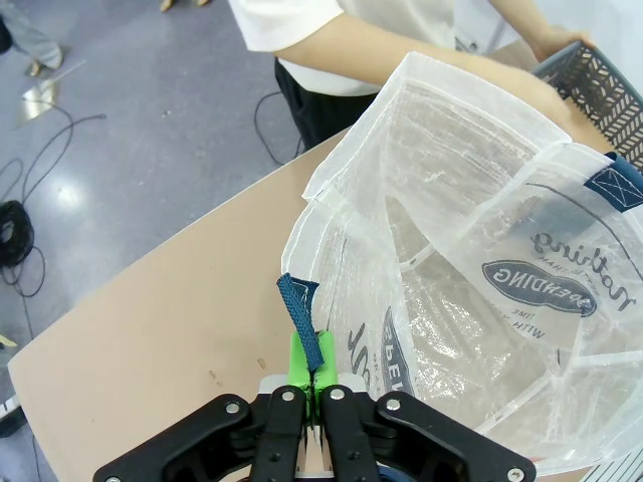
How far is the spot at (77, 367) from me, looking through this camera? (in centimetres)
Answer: 39.6cm.
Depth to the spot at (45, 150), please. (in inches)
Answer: 64.5in.
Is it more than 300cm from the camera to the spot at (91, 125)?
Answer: No.
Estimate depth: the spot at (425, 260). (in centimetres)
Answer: 37.1cm.
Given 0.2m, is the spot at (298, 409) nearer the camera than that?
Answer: Yes.
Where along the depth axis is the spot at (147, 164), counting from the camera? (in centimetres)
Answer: 153.7cm.
